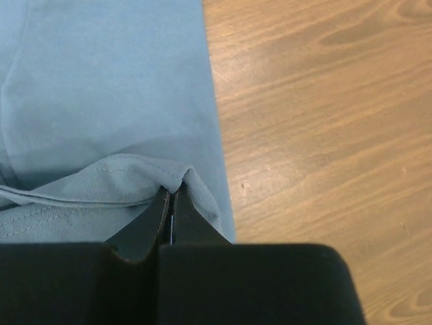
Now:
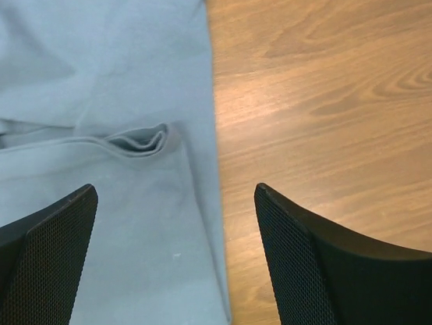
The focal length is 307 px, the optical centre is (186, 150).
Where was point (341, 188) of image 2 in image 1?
[358, 140]
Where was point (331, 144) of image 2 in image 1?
[346, 84]
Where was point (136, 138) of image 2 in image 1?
moved
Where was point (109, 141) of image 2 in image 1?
moved
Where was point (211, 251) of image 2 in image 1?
hidden
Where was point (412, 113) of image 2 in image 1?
out of view
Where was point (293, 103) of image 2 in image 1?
[300, 27]
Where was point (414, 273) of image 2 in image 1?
on the gripper
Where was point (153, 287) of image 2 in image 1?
hidden
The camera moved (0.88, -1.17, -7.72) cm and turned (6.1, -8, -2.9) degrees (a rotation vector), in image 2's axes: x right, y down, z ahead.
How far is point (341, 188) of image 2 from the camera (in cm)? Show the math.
In image 1: (358, 140)
Lens distortion: small
With the camera's turn undone = (358, 140) rotated by (-6.1, 8, 2.9) degrees = (420, 184)
Shift in x = 420 - 341 = 79 px
Pixels from centre = 420 - 186 = 234 px
Depth = (focal length * move right - pixels from centre * move ahead) / shift = (307 * 0.88 - 234 * (-7.72)) / 79 = (270.16 - (-1806.48)) / 79 = 2076.64 / 79 = 26.3 cm
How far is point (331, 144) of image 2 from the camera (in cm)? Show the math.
In image 1: (346, 84)
Lens distortion: small
With the camera's turn undone = (346, 84) rotated by (-6.1, 8, 2.9) degrees = (405, 123)
Shift in x = 405 - 331 = 74 px
Pixels from centre = 405 - 186 = 219 px
Depth = (focal length * move right - pixels from centre * move ahead) / shift = (307 * 0.88 - 219 * (-7.72)) / 74 = (270.16 - (-1690.68)) / 74 = 1960.84 / 74 = 26.5 cm
